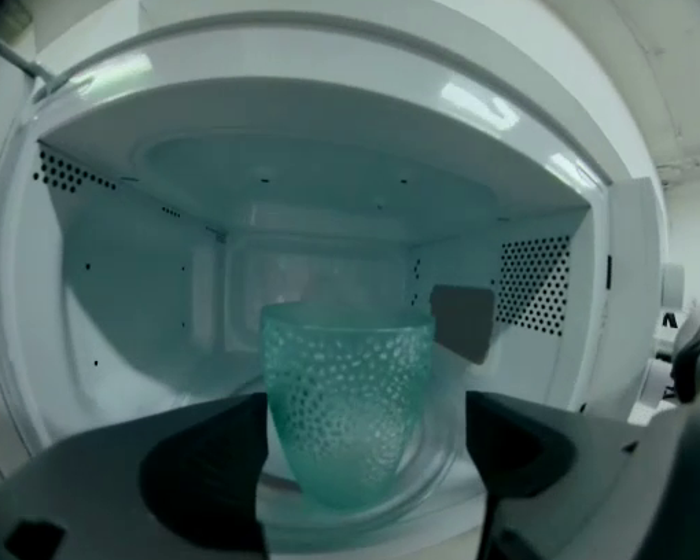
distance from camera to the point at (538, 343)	10 centimeters
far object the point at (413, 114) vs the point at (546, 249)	the point at (546, 249)
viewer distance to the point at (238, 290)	29 centimeters
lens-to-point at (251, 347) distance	29 centimeters
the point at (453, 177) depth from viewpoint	10 centimeters
